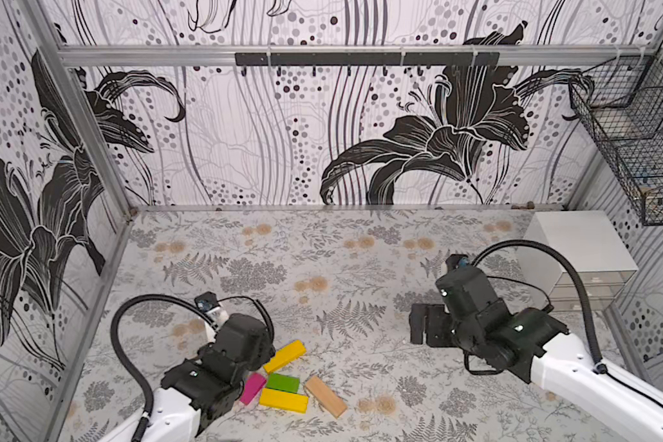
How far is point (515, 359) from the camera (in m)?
0.569
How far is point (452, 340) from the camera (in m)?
0.712
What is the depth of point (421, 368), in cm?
95.1
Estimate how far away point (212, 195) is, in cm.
124.8
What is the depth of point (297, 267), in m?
1.119
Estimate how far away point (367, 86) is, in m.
1.019
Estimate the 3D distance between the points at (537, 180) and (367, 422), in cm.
76.9
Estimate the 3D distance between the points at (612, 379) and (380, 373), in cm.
50.0
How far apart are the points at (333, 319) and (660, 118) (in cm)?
75.8
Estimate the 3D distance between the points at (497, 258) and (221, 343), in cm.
74.6
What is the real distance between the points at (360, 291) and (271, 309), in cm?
20.3
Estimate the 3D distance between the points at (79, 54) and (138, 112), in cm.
16.0
